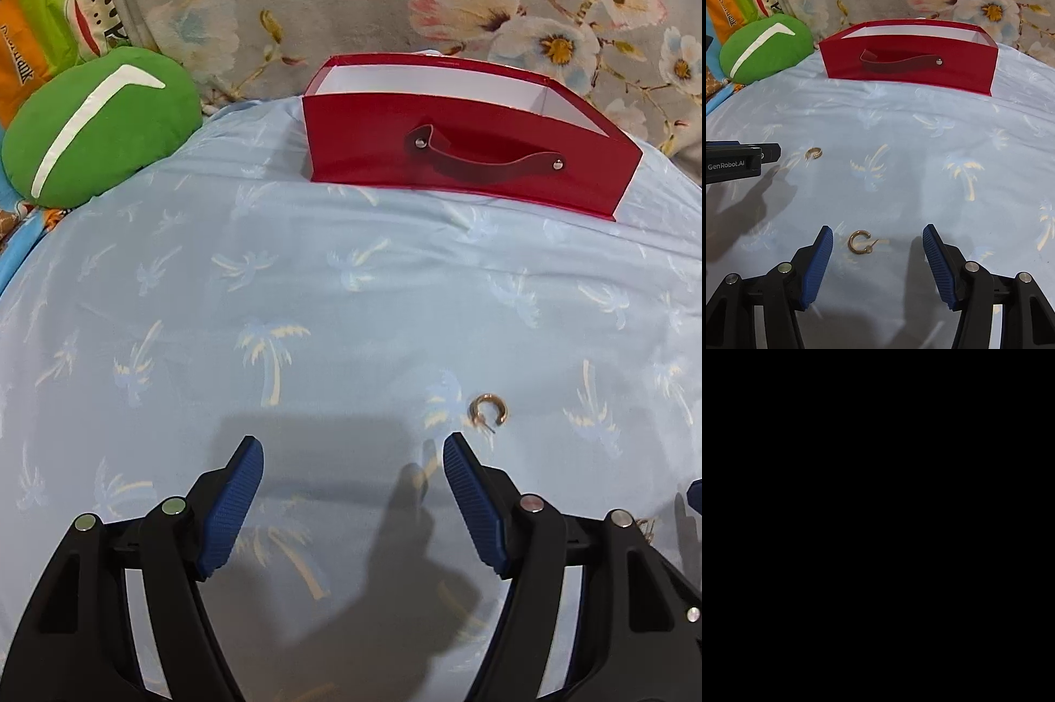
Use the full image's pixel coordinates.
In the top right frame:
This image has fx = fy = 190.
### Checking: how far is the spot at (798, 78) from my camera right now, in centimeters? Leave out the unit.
38.9

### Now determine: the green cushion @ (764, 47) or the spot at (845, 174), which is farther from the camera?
green cushion @ (764, 47)

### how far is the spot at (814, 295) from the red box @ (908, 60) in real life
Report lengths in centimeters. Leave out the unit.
31.3

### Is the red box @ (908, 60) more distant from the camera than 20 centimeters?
Yes.

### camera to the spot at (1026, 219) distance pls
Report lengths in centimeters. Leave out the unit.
12.7

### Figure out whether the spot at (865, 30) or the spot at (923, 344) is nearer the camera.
spot at (923, 344)

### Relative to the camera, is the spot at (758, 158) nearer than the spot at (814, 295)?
No.

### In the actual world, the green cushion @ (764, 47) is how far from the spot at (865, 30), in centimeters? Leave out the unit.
35.5

